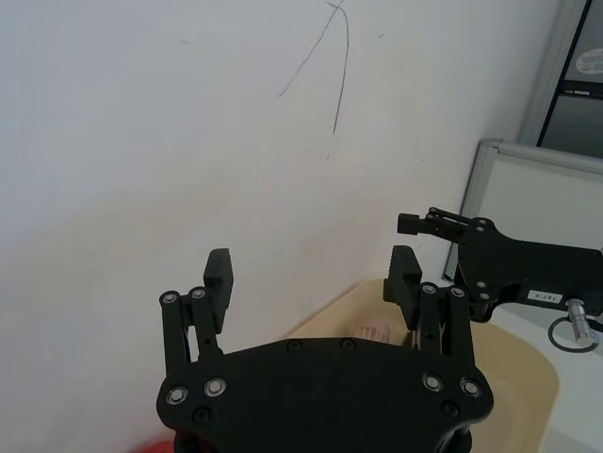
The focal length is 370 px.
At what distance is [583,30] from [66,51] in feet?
2.920

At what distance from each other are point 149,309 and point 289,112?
18.9 cm

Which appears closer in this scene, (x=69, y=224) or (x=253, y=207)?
(x=69, y=224)

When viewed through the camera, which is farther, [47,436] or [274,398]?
[47,436]

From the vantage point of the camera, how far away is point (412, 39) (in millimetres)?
377

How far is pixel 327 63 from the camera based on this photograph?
304mm

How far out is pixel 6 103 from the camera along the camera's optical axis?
0.173 meters

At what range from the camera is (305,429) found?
0.103 m

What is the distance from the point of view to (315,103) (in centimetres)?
31.3

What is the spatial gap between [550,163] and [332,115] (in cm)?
45.7

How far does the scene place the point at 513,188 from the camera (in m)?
0.643

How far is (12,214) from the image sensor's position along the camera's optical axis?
19.5 cm

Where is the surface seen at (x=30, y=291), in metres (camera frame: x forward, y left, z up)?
(0.219, 0.163, -0.042)

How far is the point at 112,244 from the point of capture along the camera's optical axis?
0.241 meters

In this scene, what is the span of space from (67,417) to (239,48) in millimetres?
299

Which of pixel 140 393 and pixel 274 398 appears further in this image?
pixel 140 393

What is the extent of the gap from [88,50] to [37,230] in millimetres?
103

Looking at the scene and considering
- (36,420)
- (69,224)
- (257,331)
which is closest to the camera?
(69,224)

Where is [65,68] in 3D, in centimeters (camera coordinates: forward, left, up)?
(18.2, 11.8, 7.5)

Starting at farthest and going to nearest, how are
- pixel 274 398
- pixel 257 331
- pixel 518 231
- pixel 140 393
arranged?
pixel 518 231 → pixel 257 331 → pixel 140 393 → pixel 274 398

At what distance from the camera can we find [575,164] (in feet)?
1.871

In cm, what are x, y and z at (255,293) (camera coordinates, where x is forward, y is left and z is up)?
(36.6, 4.7, -7.1)
